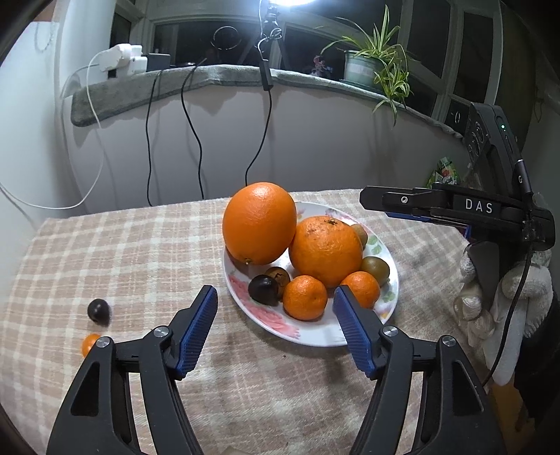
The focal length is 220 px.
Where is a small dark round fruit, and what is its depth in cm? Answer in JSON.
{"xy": [263, 288], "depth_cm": 16.5}
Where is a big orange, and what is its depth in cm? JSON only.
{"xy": [259, 222], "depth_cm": 16.7}
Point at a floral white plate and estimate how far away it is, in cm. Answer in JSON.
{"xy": [323, 332], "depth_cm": 15.3}
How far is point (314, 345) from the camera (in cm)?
13.7
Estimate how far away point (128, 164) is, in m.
0.38
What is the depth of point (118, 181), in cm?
38.9
